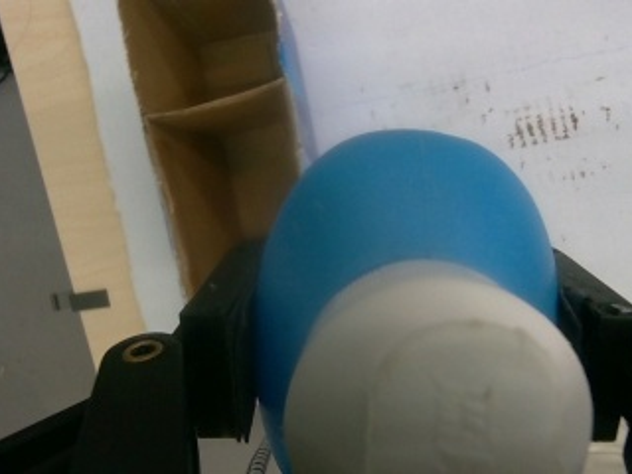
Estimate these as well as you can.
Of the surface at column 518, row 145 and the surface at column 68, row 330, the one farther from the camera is the surface at column 68, row 330.
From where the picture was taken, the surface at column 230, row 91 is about 17.4 in away.
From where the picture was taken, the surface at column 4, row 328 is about 49.5 in away.
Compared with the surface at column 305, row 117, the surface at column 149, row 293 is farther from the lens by 3.4 in.
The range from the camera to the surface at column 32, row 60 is 19.0 in.
